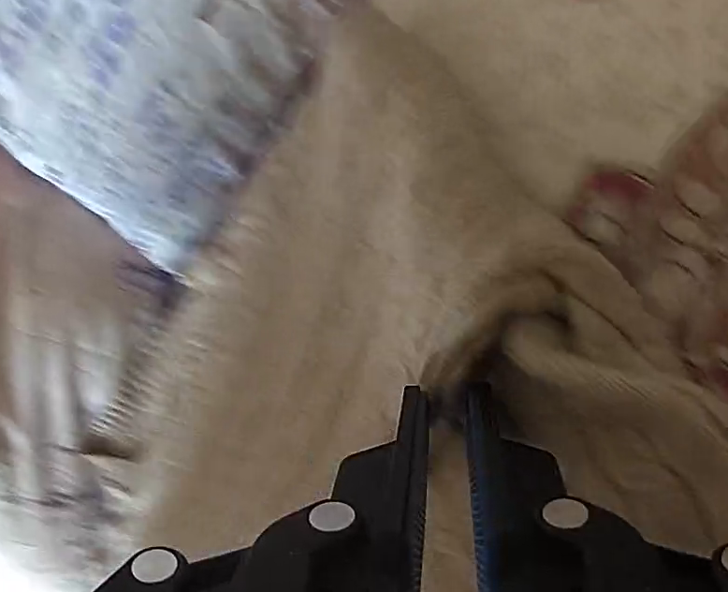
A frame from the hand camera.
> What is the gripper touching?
The gripper's tips appear to be at a fold of beige fabric.
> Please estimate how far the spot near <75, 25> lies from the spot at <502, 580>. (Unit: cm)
28.2 centimeters
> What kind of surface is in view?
The view is filled with soft, rumpled fabrics, some plain and some patterned.
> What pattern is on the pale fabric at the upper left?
Blurry bluish-purple blotches
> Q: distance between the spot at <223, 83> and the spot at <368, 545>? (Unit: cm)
22.7 centimeters
